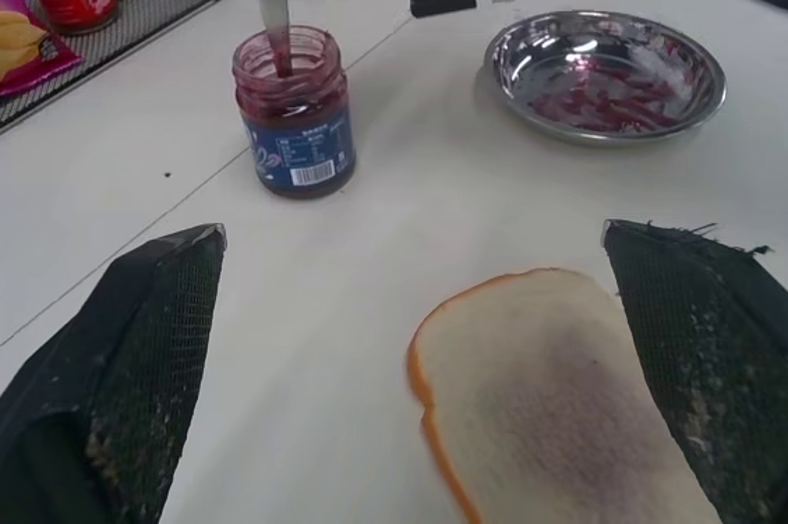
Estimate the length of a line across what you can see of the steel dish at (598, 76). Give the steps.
Physical span ≈ 13.5 cm
Endpoints: (489, 70), (726, 85)
Span in pixels = √((726 - 489)² + (85 - 70)²) = 237 px
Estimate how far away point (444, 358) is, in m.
0.231
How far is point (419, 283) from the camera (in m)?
0.273
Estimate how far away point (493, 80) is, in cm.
34.3
